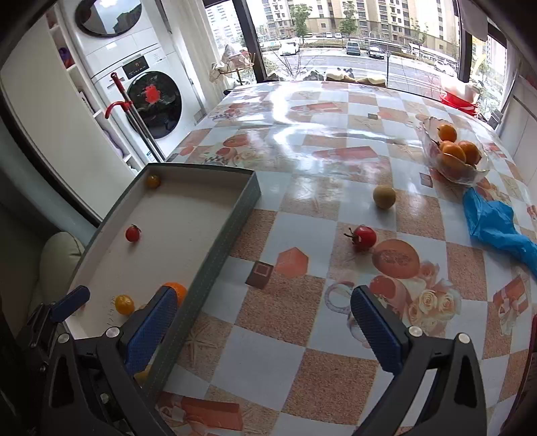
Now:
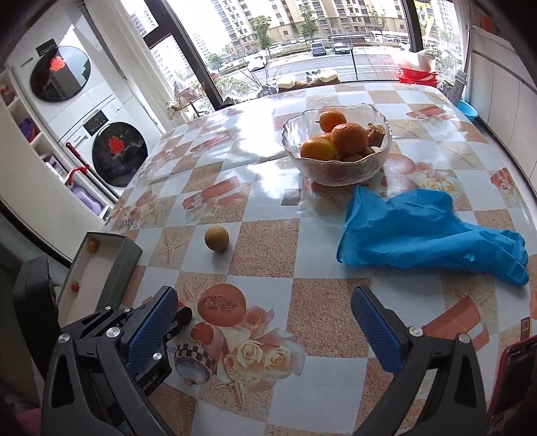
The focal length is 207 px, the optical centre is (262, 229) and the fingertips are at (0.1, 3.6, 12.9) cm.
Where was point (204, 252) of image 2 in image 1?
[365, 207]
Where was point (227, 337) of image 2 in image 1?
[408, 288]
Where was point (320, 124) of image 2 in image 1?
[439, 131]
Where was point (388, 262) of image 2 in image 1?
[491, 241]
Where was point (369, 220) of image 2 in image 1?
[485, 212]
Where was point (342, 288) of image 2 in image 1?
[471, 253]
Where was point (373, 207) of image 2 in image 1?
[483, 204]
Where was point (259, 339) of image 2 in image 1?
[432, 288]
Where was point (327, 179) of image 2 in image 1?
[450, 175]
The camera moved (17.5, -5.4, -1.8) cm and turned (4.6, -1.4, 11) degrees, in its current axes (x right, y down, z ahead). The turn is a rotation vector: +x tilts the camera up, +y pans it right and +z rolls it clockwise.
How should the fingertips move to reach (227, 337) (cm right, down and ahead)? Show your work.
Same point in image 1: (408, 288)
Lens distortion: too large to triangulate
Estimated depth ≈ 15.9 cm
Right of the camera ≈ -3.1 cm
Down from the camera ≈ 9.3 cm
Offset = (right, down, depth) − fingertips = (-3.1, 9.3, 15.9) − (0.1, 3.6, 12.9) = (-3.2, 5.7, 3.0) cm
Between the fingers? no
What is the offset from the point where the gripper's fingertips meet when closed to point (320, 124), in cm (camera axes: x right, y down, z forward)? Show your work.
Same point in image 1: (439, 131)
Lens distortion: too large to triangulate
Estimated depth ≈ 22.2 cm
Right of the camera ≈ 7.1 cm
Down from the camera ≈ -12.9 cm
Offset = (right, down, depth) − fingertips = (7.1, -12.9, 22.2) − (0.1, 3.6, 12.9) = (7.0, -16.5, 9.3) cm
Between the fingers? no
